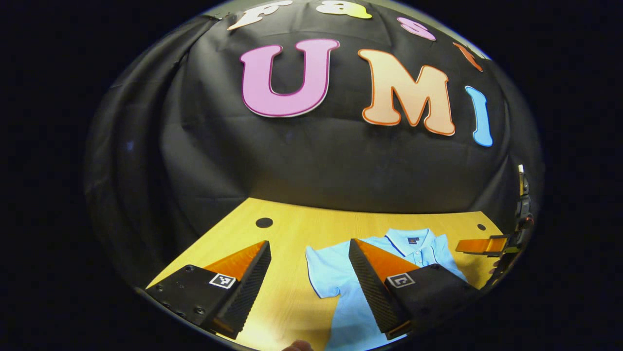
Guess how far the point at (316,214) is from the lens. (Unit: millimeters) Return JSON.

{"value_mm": 475}

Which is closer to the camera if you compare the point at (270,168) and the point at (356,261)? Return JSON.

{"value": "point at (356,261)"}

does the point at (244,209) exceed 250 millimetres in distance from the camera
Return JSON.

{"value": true}

